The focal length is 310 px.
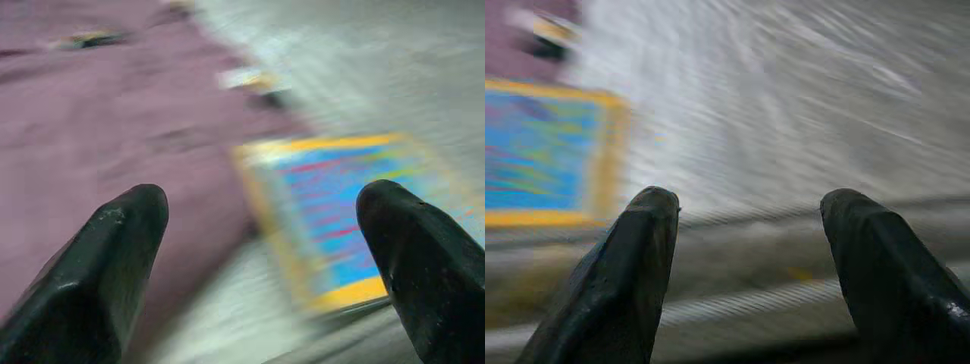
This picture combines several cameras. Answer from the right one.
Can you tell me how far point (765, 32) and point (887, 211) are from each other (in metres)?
0.515

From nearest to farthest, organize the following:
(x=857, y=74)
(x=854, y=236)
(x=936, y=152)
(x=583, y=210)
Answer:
(x=854, y=236) → (x=583, y=210) → (x=936, y=152) → (x=857, y=74)

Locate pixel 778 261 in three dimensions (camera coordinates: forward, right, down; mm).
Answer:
(230, 37, 62)

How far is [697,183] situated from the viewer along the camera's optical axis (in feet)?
0.830

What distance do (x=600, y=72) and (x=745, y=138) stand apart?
20.6 centimetres

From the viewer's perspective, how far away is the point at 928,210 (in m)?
0.250

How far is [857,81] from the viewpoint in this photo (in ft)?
1.331

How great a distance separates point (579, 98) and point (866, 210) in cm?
32.3

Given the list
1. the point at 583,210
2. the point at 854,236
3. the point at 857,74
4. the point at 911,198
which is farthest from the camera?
the point at 857,74

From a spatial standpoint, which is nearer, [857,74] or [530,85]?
[530,85]

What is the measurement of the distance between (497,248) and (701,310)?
0.474 feet

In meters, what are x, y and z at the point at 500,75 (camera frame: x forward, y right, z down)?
(0.310, -0.228, -0.102)

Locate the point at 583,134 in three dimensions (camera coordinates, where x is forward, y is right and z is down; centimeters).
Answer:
(28.4, -13.3, -4.0)

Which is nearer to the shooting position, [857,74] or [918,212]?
[918,212]

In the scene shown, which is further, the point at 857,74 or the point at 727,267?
the point at 857,74

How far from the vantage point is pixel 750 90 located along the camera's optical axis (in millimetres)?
371

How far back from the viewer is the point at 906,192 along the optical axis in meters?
0.261

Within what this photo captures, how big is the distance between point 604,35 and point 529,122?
234 mm

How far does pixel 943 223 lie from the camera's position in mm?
248

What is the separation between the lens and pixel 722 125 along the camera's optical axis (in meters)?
0.315

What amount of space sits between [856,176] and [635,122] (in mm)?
216

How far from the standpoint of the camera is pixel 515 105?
0.952 ft

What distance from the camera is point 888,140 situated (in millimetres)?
313
